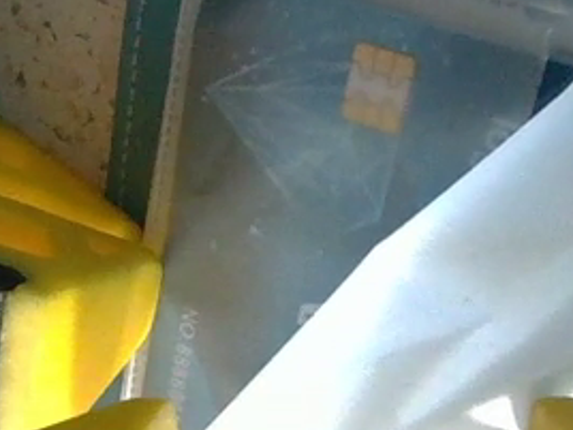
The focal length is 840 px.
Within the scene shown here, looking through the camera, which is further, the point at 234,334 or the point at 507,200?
the point at 234,334

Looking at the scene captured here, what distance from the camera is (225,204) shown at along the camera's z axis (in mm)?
129

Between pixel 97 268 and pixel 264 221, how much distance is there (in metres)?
0.025

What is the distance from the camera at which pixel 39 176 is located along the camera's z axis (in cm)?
13.5

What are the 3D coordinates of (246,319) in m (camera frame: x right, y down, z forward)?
(-0.006, 0.016, 0.133)

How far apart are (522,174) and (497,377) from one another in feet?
0.098

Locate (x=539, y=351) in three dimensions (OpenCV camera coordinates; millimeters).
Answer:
(34, 18, 114)

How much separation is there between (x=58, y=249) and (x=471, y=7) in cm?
6.3

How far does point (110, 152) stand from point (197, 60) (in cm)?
2.7

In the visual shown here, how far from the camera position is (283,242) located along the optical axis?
4.99 inches

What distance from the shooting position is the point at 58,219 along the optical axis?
0.123m

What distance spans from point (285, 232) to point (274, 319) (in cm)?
1.4

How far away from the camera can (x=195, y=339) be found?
0.138m

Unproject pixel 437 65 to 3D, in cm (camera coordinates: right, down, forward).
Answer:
(2.0, -2.0, 10.9)

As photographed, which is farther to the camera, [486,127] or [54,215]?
[54,215]

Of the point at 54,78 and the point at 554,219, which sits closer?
the point at 554,219

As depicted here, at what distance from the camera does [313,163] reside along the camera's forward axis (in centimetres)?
12.1

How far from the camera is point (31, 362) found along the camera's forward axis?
10.4 centimetres

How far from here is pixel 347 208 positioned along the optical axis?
0.121 m

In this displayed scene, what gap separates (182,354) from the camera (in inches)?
5.50
